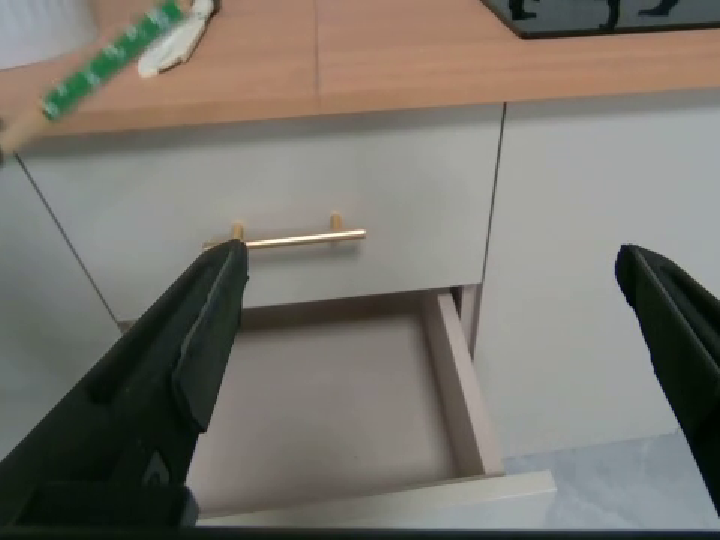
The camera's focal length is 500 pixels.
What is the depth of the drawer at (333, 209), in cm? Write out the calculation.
True size ~ 33.1 cm
Edges: (65, 231), (491, 197)
Size in pixels = sqrt((491 - 65)**2 + (231 - 197)**2) = 427 px
Depth = focal length * true size / size in pixels = 500 * 33.1 / 427 = 38.8 cm
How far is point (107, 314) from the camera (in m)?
0.444
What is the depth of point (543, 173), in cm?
38.8
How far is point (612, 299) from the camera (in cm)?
49.8
